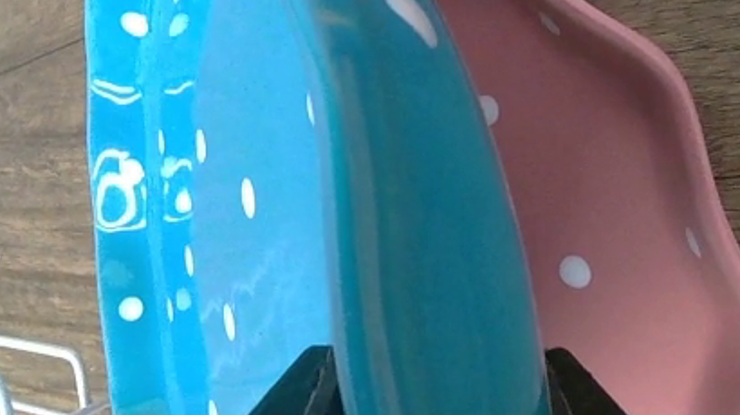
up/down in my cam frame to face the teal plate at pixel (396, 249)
up
